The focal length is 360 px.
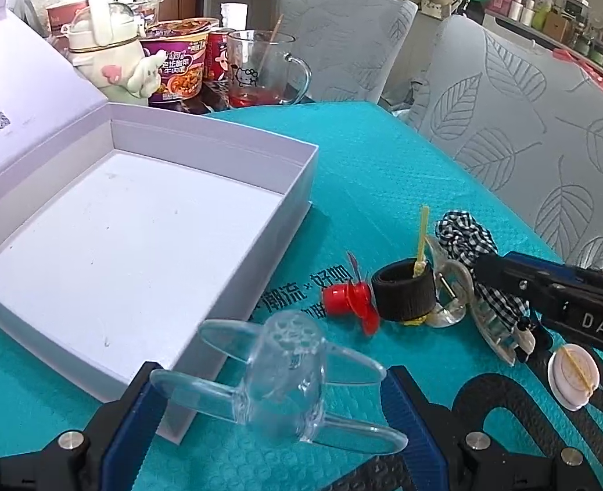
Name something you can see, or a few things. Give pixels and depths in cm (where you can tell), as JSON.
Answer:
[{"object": "open white cardboard box", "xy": [255, 252], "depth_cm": 18.8}, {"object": "clear plastic winged holder", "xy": [279, 380]}]

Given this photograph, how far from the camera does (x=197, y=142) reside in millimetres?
301

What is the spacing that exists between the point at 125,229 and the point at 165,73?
29.0cm

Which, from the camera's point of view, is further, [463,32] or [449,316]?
[463,32]

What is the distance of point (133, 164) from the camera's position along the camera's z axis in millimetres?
315

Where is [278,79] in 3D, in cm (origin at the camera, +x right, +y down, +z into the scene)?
(-2.5, -20.8, 41.3)

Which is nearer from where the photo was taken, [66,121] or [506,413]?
[506,413]

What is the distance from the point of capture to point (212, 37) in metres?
0.489

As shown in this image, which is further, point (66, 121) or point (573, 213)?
point (573, 213)

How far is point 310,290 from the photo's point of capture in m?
0.240

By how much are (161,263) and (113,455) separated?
0.184 m

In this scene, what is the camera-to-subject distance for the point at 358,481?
0.493 feet

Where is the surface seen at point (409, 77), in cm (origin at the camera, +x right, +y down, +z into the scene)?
(65.9, -100.9, 191.0)

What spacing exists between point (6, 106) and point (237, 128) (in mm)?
216

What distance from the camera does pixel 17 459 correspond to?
5.3cm

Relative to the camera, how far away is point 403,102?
1.903 m

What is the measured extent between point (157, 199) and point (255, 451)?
0.214m

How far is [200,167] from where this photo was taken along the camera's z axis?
1.038 feet
